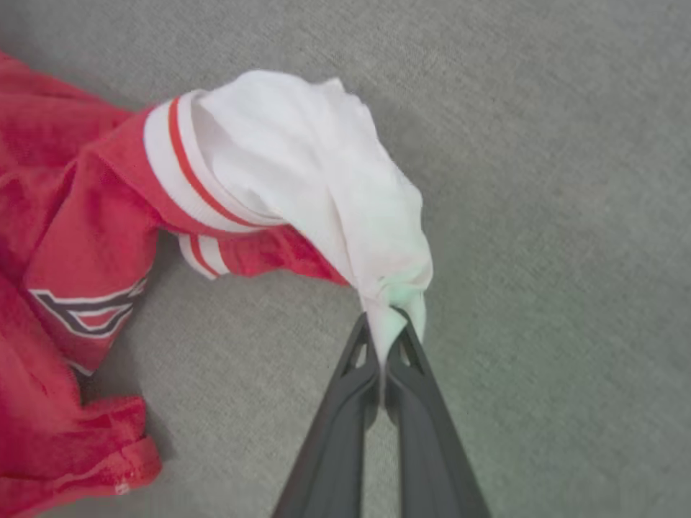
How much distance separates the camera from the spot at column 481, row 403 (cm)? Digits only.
14.6
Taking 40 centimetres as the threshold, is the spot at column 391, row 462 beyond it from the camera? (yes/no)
no
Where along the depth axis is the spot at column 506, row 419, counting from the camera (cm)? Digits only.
14.4
